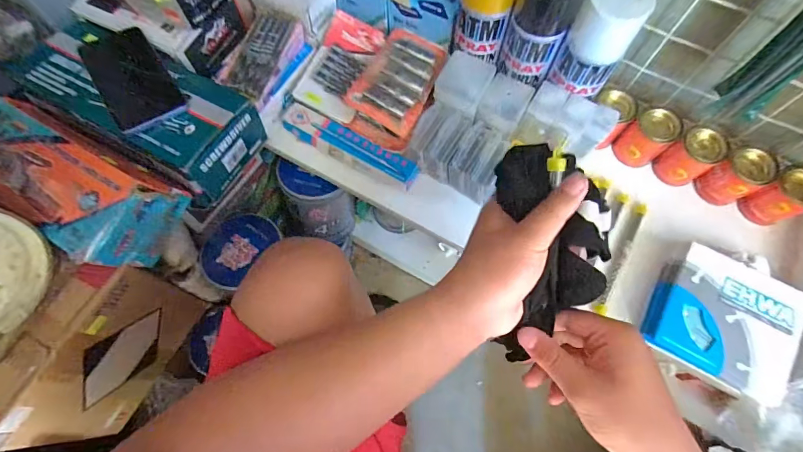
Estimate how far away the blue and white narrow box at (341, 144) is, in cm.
53.6
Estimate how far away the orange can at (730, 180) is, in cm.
49.7
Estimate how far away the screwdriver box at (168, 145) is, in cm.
49.7
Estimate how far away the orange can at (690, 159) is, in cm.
50.4
